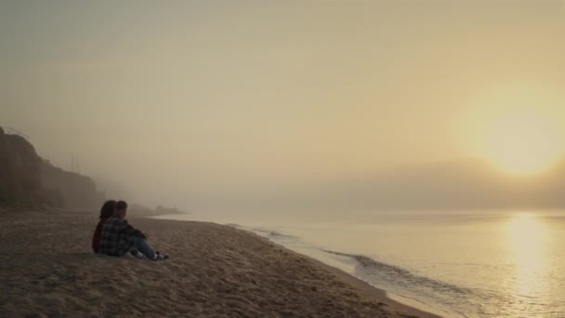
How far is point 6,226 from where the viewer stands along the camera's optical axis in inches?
1077

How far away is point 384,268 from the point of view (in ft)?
91.8

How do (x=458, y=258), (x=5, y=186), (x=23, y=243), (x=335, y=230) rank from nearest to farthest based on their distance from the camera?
1. (x=23, y=243)
2. (x=458, y=258)
3. (x=5, y=186)
4. (x=335, y=230)

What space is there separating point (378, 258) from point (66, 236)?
74.6ft

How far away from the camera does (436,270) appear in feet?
91.8

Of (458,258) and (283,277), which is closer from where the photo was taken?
(283,277)

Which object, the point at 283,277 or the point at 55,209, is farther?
the point at 55,209

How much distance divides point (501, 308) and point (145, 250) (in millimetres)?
13703

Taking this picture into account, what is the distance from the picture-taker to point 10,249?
1602 cm

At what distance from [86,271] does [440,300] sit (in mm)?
13982

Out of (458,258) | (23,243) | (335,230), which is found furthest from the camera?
(335,230)

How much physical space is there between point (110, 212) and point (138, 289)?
420 cm

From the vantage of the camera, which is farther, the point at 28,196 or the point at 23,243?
the point at 28,196

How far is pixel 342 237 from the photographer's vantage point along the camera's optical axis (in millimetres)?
60031

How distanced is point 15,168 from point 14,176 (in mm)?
2266

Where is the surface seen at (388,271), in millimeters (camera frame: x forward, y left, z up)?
(26344, -6692, -7102)

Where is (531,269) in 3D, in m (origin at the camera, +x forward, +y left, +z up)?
(29.03, -17.23, -7.63)

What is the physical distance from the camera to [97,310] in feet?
29.8

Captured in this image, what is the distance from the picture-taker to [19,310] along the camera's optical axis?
8289mm

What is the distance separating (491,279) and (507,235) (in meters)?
48.2

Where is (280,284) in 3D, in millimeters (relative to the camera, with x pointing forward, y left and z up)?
(15070, 84, -4531)

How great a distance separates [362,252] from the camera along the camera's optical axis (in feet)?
128

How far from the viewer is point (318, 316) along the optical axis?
1155 cm
